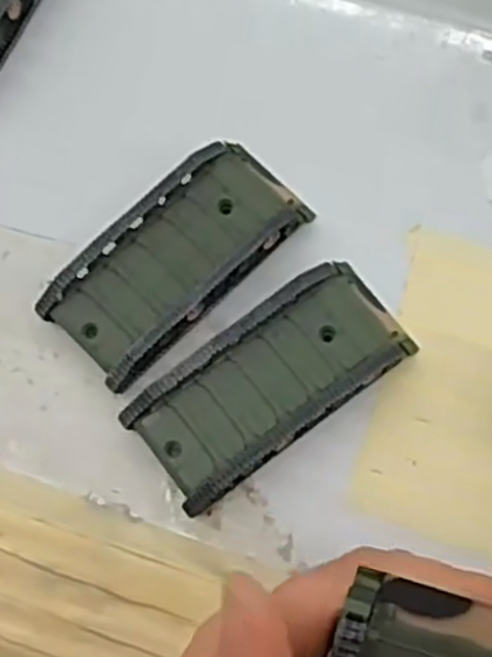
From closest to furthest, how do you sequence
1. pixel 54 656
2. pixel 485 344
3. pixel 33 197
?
pixel 54 656, pixel 485 344, pixel 33 197

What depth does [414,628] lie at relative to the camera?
173 millimetres

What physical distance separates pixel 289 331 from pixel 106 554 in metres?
0.098

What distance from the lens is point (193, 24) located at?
13.82 inches

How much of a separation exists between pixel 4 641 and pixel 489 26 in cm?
29.2

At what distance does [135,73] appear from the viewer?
1.139 ft

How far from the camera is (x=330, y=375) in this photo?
28.8cm

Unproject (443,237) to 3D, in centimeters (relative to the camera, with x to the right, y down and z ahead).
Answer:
(7.4, -3.4, 31.8)

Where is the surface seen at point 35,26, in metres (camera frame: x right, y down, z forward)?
(-0.085, -0.122, 0.355)

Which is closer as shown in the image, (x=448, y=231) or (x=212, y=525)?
(x=212, y=525)

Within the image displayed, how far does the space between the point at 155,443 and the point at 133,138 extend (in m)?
0.126

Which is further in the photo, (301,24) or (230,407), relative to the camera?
(301,24)

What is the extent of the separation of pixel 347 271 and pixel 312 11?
11.5 cm

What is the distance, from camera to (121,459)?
0.972 ft

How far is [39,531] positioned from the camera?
0.282m

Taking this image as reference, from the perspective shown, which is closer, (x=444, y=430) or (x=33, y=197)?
(x=444, y=430)

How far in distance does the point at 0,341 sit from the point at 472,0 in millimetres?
229

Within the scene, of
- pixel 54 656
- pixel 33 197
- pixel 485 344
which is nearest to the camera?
pixel 54 656

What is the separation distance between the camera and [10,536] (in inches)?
11.04

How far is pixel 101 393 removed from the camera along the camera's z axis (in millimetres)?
305

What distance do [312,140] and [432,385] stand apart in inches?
4.18

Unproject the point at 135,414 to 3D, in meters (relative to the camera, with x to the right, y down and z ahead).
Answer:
(-0.038, 0.029, 0.288)

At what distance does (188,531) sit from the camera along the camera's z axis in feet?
0.941
